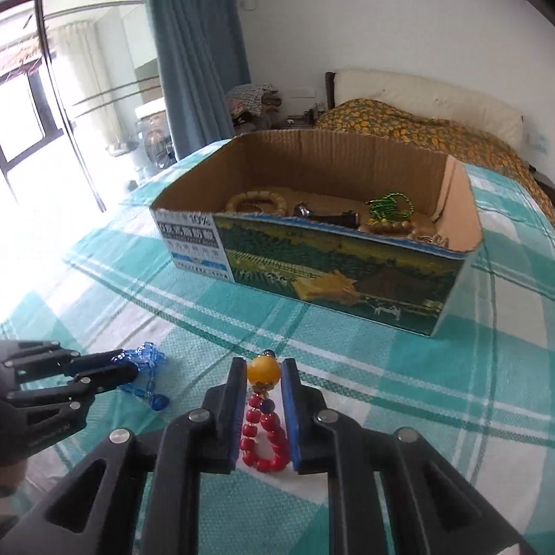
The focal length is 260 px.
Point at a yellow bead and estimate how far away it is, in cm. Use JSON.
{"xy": [263, 369], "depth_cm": 11.7}
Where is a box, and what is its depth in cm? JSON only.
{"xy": [393, 282], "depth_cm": 16.1}
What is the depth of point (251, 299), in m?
0.24
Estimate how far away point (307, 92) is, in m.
1.85
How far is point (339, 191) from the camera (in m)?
0.33
